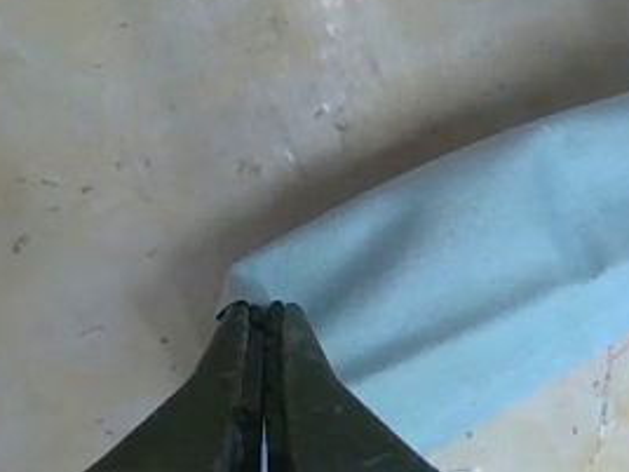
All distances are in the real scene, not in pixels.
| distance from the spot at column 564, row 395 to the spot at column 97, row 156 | 0.108 metres |
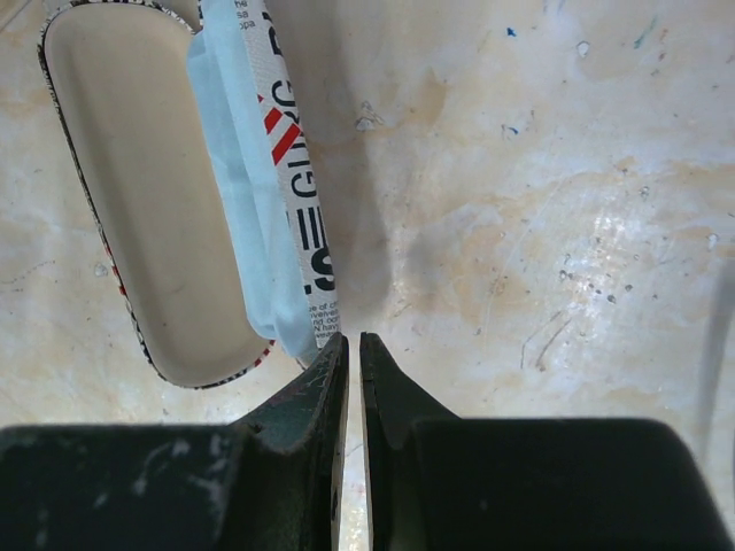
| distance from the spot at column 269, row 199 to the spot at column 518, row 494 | 0.153 metres |
